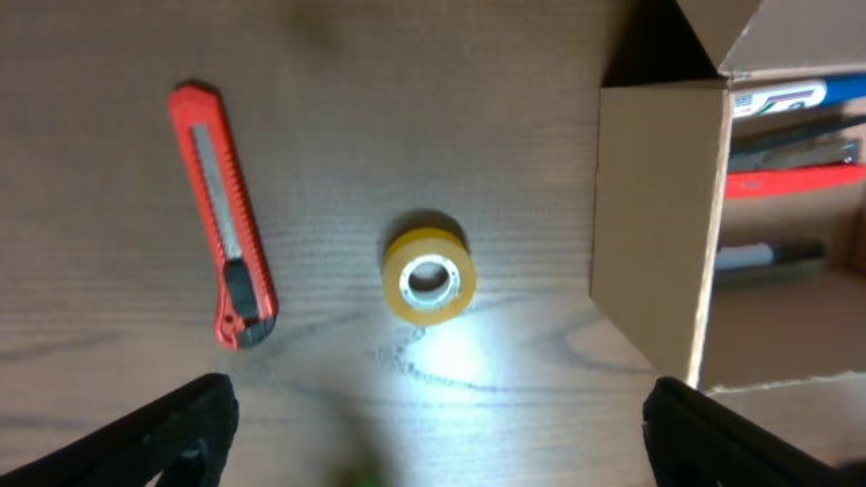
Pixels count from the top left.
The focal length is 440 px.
1. If we moved the red box cutter instead of the camera, which way sideways would it need to go to be horizontally centred in the photo?
right
2. Measured against the yellow tape roll, does the red box cutter sit left or right in the frame?
left
